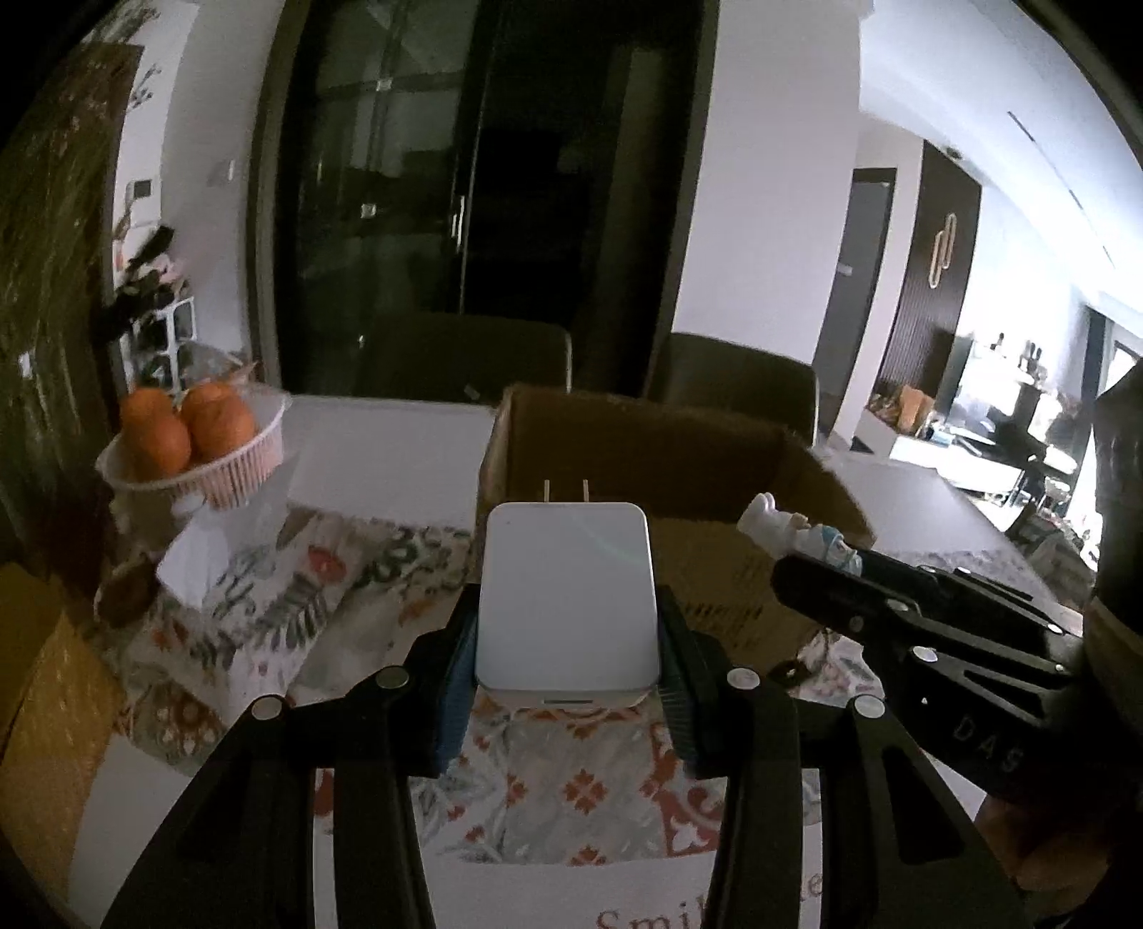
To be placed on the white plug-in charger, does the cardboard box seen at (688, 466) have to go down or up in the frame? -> Down
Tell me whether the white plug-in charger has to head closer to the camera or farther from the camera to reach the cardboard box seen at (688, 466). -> Farther
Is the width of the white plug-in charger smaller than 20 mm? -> No
